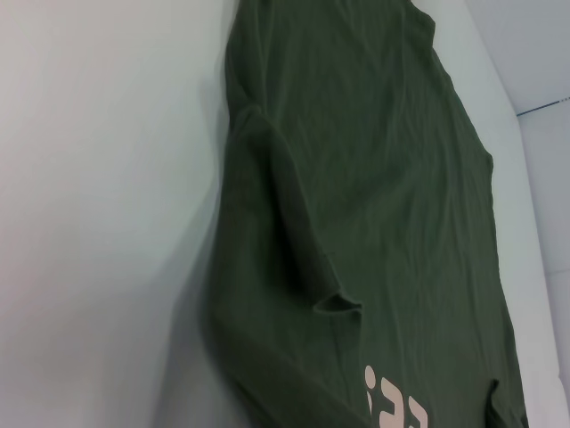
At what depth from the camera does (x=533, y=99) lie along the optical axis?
3.628 ft

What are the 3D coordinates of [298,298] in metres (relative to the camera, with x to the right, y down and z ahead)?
(0.010, 0.041, 0.273)

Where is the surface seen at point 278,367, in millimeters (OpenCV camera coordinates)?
(0, 67, 244)

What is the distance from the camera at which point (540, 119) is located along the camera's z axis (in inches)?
43.93

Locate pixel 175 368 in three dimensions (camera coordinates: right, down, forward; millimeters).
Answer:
(-38, 56, 202)

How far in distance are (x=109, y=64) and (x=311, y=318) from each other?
155 millimetres

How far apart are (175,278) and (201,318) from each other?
0.80 inches

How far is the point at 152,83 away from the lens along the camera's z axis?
231mm

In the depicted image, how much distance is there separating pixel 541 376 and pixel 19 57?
75.4cm

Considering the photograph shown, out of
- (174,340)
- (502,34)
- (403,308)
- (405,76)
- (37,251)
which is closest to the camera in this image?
(37,251)

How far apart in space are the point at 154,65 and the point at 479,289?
446 mm

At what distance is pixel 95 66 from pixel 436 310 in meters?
0.338

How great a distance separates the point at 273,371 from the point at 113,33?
15.7 centimetres

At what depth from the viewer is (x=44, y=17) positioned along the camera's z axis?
0.192 m

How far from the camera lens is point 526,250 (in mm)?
871

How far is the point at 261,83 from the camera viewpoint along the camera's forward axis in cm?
27.8

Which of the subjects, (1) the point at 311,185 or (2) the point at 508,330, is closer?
(1) the point at 311,185

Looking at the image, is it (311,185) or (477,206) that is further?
(477,206)

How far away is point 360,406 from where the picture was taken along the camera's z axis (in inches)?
11.89

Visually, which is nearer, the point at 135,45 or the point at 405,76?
the point at 135,45

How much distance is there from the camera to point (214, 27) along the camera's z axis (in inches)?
11.13

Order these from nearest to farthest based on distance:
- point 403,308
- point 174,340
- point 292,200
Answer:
point 174,340 < point 292,200 < point 403,308

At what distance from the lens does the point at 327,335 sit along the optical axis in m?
0.292
